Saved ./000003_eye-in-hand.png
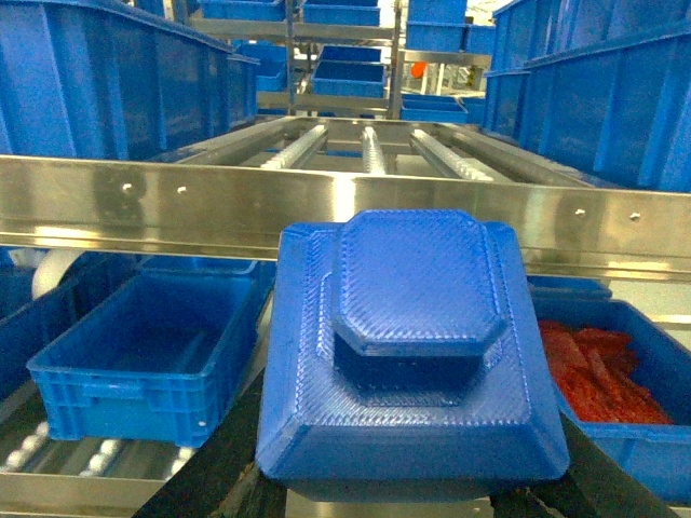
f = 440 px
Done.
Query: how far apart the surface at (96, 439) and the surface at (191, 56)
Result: Best guess: 70.4 cm.
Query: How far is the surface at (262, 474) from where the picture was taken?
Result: 6.4 cm, roughly.
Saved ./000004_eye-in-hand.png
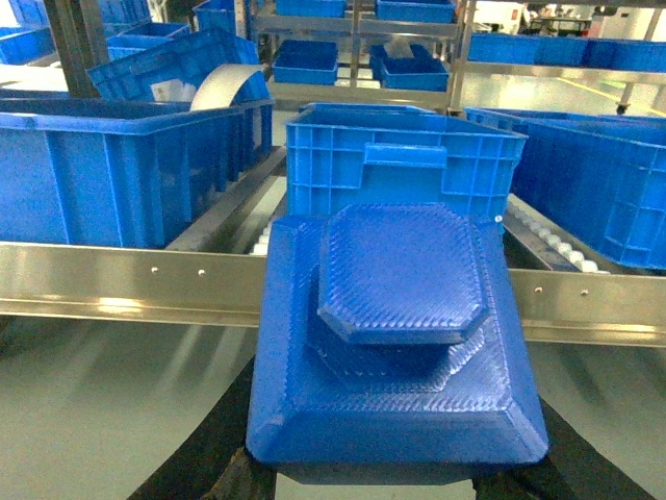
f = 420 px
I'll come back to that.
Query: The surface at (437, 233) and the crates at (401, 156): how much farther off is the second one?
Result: The crates at (401, 156) is farther by 45.5 cm.
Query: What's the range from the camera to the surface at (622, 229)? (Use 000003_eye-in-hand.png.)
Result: Close to 46.0 cm.
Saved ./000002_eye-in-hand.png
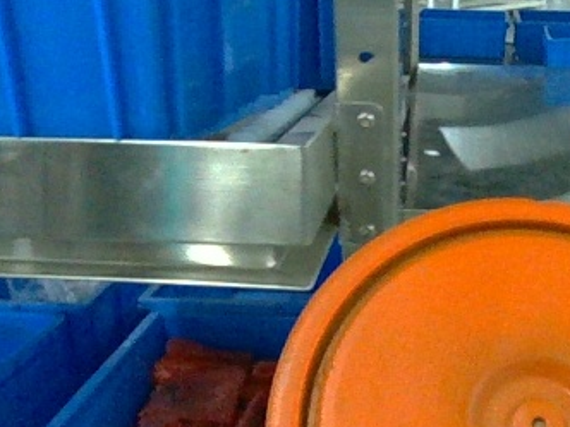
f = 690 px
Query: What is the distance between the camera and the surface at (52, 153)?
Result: About 47.1 cm.
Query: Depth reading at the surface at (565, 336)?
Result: I'd say 6.1 cm.
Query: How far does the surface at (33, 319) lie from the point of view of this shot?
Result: Around 115.8 cm.
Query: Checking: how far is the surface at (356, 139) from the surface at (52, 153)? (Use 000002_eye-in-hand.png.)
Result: Roughly 22.9 cm in a straight line.
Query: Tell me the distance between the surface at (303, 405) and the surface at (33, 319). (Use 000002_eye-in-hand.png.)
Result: approx 117.3 cm
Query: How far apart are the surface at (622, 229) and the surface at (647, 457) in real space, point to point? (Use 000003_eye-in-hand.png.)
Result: That's roughly 49.7 cm.
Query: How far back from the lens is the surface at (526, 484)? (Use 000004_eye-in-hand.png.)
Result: Estimated at 6.3 cm.
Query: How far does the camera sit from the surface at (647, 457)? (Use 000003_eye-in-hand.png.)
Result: 73.2 cm or so.
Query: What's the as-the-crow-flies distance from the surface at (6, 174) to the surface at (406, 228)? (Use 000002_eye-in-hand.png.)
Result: Close to 45.6 cm.
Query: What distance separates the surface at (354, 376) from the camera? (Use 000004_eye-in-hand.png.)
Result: About 6.2 cm.
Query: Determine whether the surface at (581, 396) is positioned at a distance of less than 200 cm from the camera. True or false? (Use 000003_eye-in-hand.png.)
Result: true
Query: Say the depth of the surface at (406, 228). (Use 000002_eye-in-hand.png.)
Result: Depth: 6.6 cm.
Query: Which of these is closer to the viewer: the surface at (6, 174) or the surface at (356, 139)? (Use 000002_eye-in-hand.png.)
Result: The surface at (6, 174), by the look of it.
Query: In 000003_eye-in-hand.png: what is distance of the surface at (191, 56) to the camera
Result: Close to 65.5 cm.
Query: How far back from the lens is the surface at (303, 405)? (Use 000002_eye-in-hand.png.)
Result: 6.4 cm.
